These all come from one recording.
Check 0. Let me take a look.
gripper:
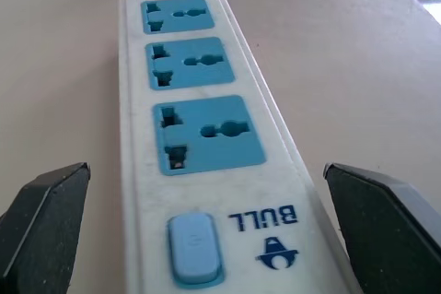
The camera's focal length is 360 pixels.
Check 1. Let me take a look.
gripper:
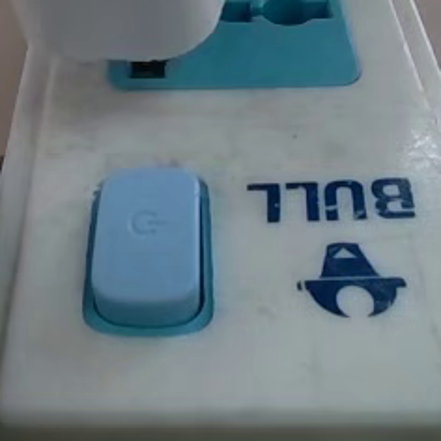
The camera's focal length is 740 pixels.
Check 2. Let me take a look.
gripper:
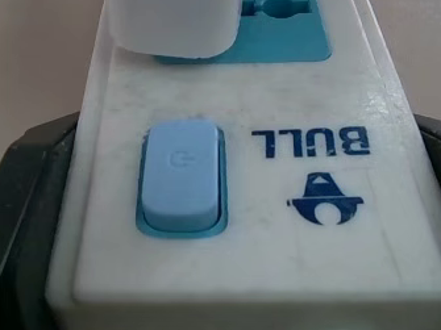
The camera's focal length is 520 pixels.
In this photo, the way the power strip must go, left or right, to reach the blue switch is left.
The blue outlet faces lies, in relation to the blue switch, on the right side of it in the image.
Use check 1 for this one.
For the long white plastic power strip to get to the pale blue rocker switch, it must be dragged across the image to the left.
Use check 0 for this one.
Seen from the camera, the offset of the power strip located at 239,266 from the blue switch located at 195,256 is 0.010 m to the right, 0.003 m down and 0.001 m forward.
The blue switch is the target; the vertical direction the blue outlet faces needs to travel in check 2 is down.
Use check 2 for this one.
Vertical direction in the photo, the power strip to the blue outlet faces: up.
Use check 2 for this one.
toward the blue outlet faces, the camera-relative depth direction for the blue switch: farther
